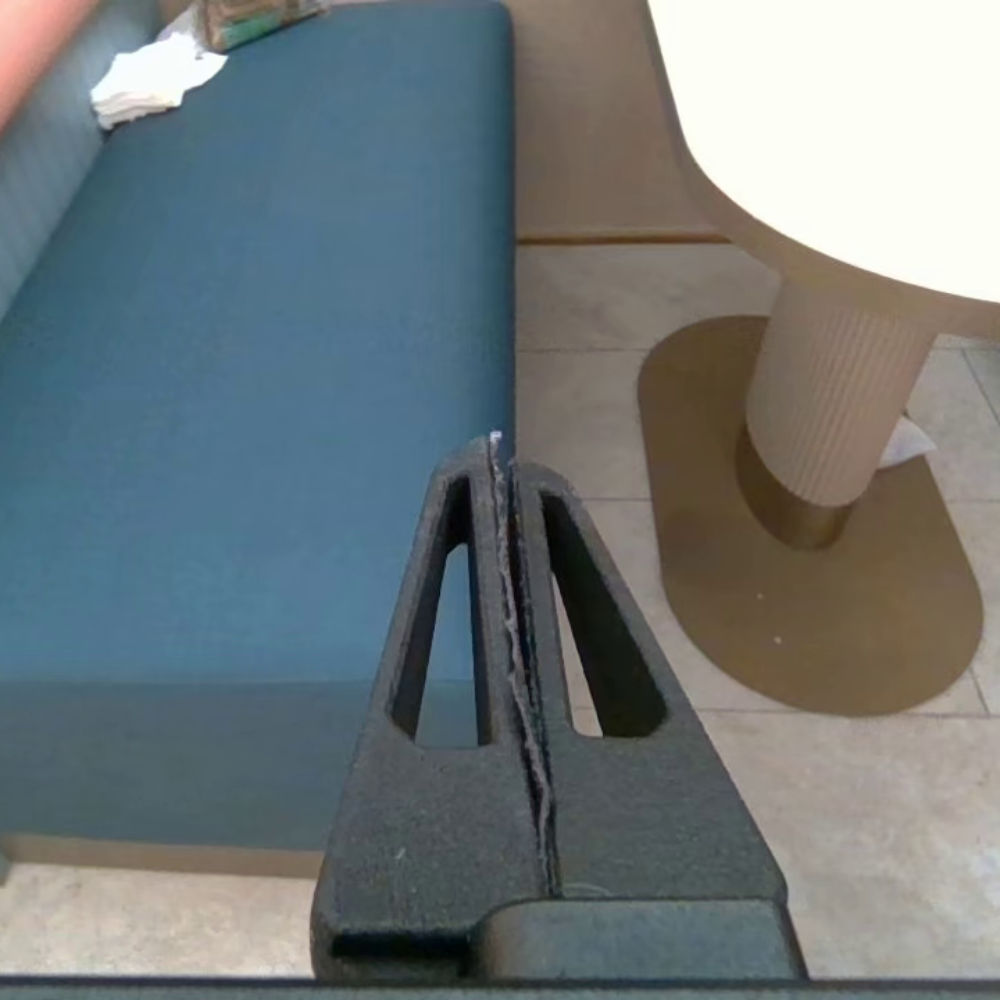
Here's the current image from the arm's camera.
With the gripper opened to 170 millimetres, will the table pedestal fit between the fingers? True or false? False.
